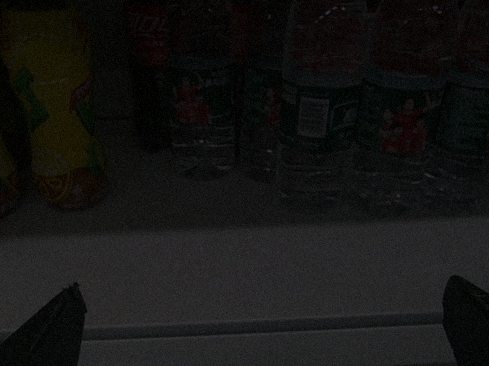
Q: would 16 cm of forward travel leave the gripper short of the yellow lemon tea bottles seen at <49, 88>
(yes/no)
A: yes
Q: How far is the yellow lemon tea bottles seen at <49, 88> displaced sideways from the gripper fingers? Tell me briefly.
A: 13.9 cm to the left, roughly.
